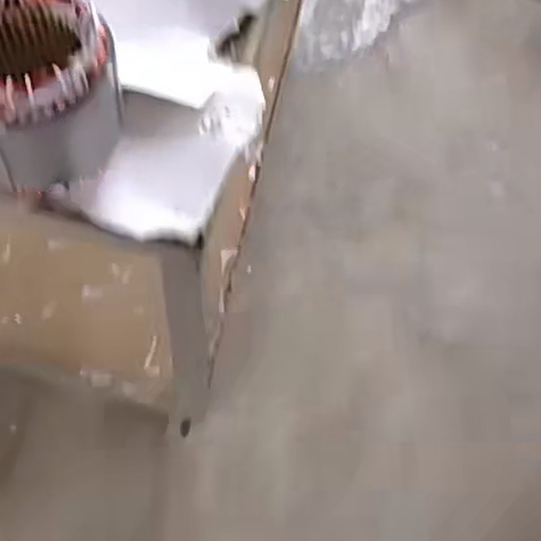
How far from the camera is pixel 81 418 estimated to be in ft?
4.825

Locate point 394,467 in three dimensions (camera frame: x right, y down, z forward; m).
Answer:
(0.229, 0.368, 1.613)

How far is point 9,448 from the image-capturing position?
146.9 centimetres

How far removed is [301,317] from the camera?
1667mm

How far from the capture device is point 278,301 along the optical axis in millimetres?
1680

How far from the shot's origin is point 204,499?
143.6cm

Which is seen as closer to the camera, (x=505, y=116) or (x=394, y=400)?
(x=394, y=400)

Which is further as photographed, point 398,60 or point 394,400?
point 398,60

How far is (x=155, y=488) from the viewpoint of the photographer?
144.3 centimetres

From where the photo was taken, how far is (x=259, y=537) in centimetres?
142.1

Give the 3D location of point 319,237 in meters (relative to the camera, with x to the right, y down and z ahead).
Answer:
(0.100, -0.073, 1.690)

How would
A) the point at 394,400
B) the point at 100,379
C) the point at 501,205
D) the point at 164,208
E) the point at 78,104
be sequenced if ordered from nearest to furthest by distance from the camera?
the point at 78,104 → the point at 164,208 → the point at 100,379 → the point at 394,400 → the point at 501,205

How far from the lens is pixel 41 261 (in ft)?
4.726

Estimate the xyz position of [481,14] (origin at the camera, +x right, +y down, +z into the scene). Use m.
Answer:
(0.546, -0.670, 2.073)

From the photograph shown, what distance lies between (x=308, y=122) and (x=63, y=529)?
1.025m

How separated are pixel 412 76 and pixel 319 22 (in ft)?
0.922

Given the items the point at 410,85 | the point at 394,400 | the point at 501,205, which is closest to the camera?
the point at 394,400

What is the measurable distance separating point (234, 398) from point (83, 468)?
0.299 meters

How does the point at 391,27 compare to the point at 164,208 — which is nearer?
the point at 164,208

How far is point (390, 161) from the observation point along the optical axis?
1811mm

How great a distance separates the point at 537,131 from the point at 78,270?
1.112 metres

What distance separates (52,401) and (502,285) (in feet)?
3.105

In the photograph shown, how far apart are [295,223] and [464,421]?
49.3cm
